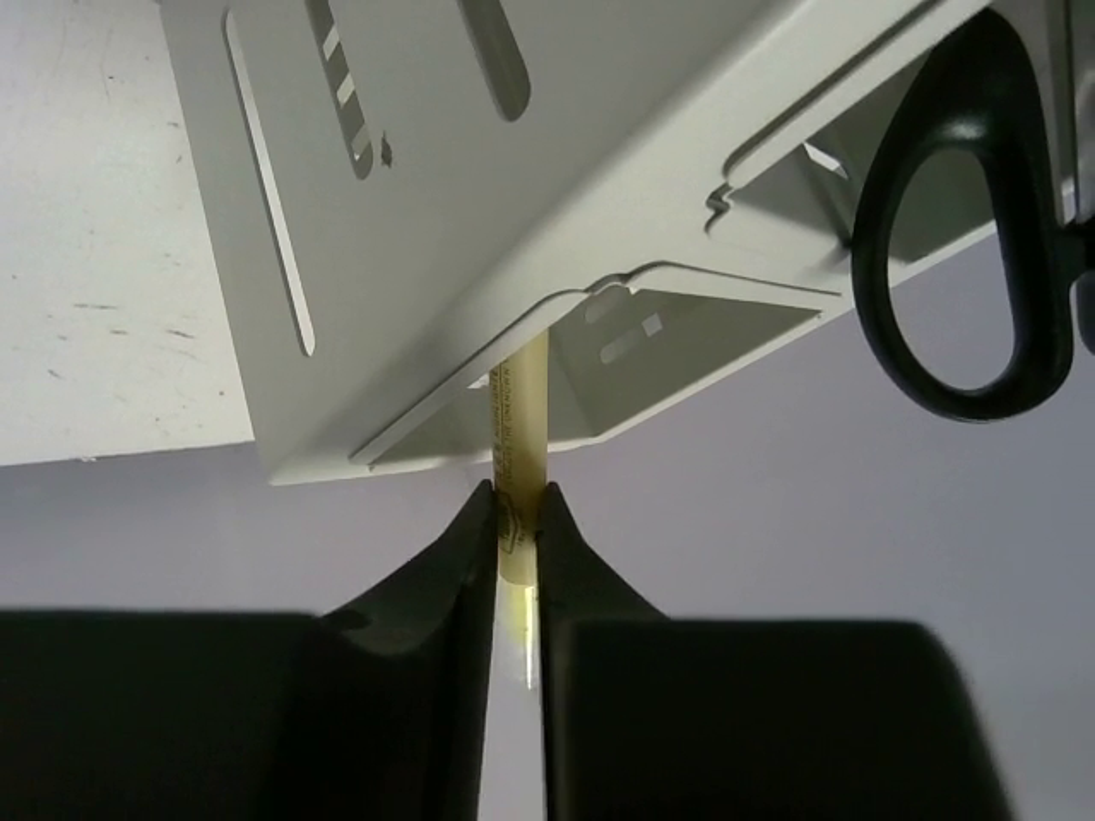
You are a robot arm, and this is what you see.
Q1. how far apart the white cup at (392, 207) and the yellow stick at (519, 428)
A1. About 46 millimeters, straight-line.

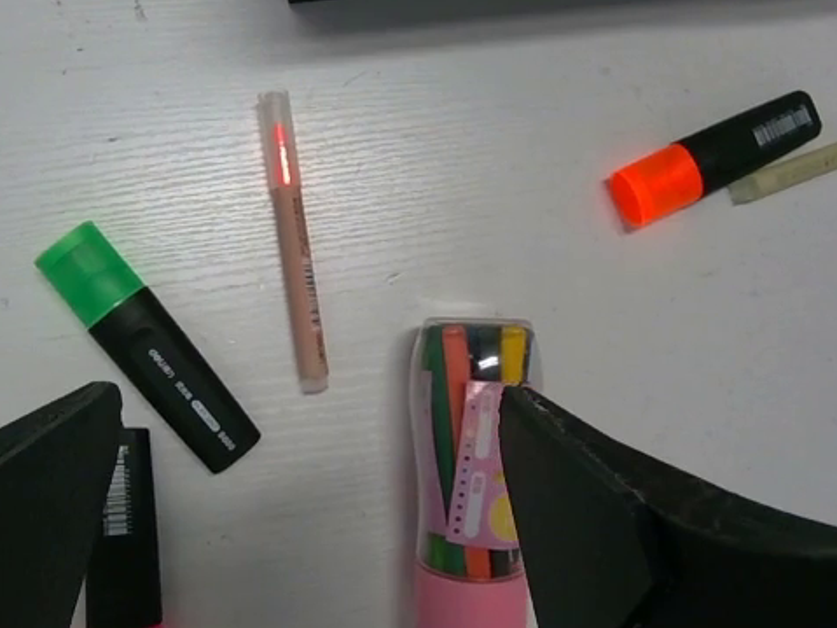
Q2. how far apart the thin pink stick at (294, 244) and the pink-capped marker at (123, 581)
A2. About 140 millimeters, straight-line.

